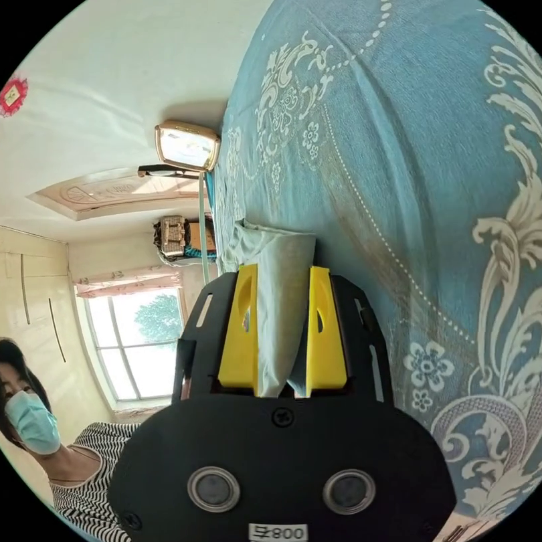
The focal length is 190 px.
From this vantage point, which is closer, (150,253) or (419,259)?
(419,259)

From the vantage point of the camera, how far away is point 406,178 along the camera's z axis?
11.0 cm

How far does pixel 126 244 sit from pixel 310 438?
12.762ft

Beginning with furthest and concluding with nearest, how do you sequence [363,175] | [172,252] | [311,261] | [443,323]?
[172,252], [311,261], [363,175], [443,323]

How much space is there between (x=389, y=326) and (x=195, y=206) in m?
2.61

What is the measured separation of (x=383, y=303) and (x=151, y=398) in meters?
5.00

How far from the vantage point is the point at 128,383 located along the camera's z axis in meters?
2.98

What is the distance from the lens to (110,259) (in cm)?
273.8

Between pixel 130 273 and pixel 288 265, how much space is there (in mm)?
3705

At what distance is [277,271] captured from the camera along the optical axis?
22.5 centimetres

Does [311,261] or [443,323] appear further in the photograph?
[311,261]

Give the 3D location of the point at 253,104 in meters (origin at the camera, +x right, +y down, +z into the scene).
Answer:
(-0.054, -0.456, 0.397)

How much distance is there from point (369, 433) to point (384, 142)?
0.623ft

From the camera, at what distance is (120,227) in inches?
95.14

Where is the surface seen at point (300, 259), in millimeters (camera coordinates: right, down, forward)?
(34, -14, 217)

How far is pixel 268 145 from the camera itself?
1.143ft

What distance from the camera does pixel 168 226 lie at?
2.43 m

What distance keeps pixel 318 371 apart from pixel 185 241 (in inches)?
114.89

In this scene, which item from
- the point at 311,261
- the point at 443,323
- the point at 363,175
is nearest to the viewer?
the point at 443,323

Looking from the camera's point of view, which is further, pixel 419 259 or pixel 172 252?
pixel 172 252

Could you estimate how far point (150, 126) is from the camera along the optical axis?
75.1cm

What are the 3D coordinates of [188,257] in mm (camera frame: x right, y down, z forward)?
(-1306, -206, 2811)

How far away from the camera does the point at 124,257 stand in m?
2.84
